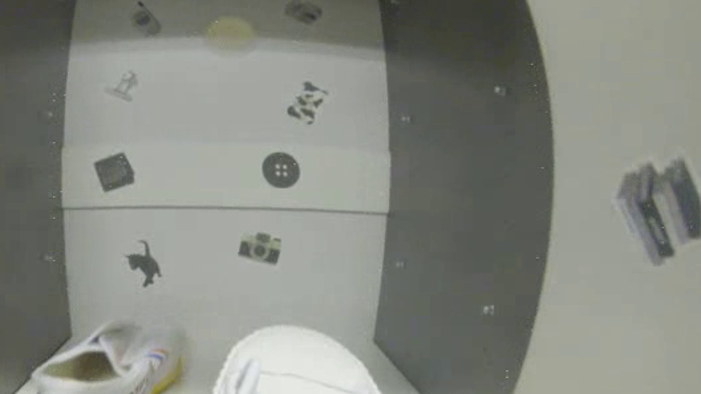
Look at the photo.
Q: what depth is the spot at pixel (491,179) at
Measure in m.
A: 0.284 m
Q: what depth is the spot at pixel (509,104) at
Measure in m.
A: 0.263 m
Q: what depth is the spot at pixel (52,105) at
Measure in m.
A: 0.344 m
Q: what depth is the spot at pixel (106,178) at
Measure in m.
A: 0.382 m
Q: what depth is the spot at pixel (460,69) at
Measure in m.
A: 0.321 m
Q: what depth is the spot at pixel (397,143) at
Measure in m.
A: 0.452 m
